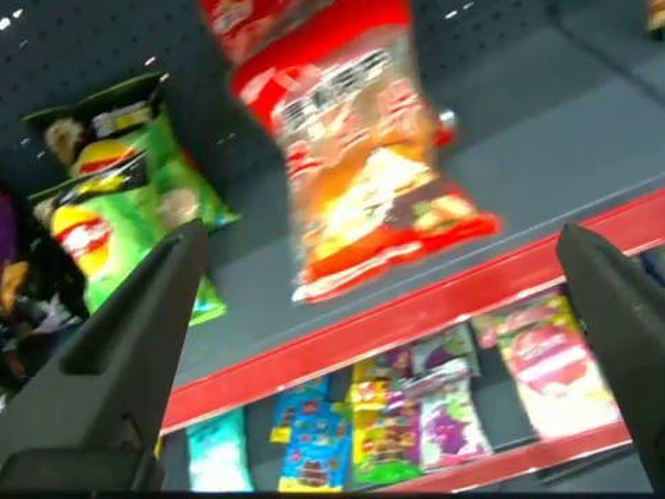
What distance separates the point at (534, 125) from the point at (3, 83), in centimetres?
56.3 cm
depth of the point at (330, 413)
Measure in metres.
0.776 m
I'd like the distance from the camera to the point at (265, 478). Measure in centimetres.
78.6 cm
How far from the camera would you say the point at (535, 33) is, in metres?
0.518 m
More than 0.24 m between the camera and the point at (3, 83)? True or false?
true
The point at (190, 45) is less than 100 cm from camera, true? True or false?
true
